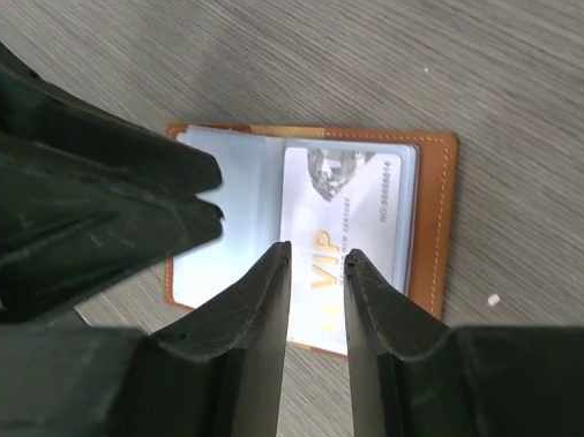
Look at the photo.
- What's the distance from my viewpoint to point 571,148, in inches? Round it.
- ~6 in
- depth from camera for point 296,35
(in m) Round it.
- ~0.21 m
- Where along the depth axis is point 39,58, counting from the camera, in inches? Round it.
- ~13 in
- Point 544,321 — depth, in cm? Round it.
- ~16 cm
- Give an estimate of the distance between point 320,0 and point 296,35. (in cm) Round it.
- ~2 cm
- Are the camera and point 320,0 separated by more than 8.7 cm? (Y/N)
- Y
